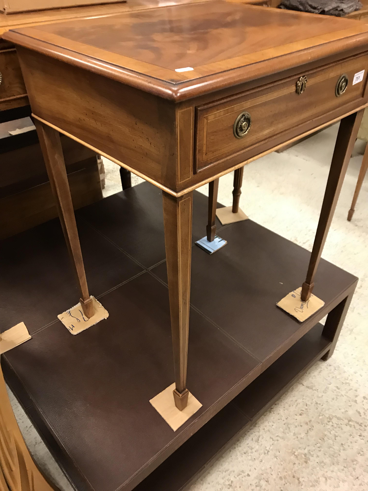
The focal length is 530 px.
| depth reading for the coffee table corner leg at (335,324) | 1.99 metres |
| viewer distance to the surface at (99,140) | 1.29 metres |
| camera-to-surface at (214,73) distance | 1.10 metres |
| the coffee table corner leg at (335,324) to the surface at (99,140) dist | 1.18 metres |
